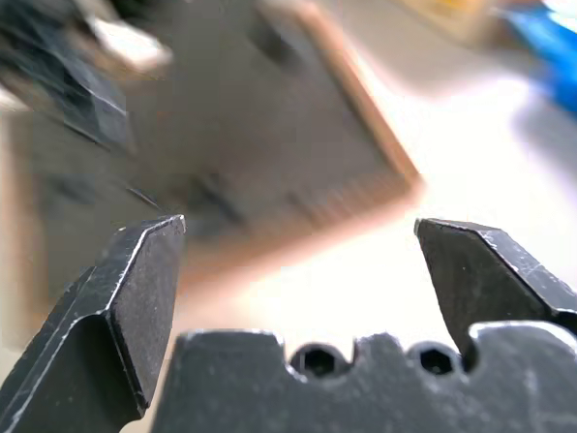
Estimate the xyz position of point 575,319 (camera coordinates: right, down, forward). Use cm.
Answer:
(4.3, 1.5, 5.8)

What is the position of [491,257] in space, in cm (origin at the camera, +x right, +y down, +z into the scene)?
(3.8, 0.8, 7.2)

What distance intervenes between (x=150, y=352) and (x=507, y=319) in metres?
0.066

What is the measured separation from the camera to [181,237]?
10.6 cm

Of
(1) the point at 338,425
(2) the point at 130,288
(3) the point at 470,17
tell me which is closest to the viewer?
(1) the point at 338,425

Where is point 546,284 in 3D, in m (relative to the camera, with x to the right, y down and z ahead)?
(0.043, 0.011, 0.064)

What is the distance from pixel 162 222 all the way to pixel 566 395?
0.258ft

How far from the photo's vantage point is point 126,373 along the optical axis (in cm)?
6.5

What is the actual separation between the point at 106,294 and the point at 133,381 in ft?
0.057

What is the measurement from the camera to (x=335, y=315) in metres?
0.202

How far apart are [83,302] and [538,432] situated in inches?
2.49

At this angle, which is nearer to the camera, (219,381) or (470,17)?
(219,381)

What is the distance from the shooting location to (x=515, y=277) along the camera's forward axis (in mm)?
66

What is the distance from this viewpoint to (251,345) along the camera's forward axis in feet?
0.169

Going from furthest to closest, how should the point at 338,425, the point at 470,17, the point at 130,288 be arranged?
the point at 470,17
the point at 130,288
the point at 338,425

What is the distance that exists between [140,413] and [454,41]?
0.433 meters

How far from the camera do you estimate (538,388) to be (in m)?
0.045

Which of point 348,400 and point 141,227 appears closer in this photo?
point 348,400

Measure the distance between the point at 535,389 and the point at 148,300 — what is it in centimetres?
6.3

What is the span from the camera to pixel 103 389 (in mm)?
61

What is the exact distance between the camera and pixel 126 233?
0.080 meters

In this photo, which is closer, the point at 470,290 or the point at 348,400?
the point at 348,400

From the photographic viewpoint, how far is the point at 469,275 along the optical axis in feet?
0.260
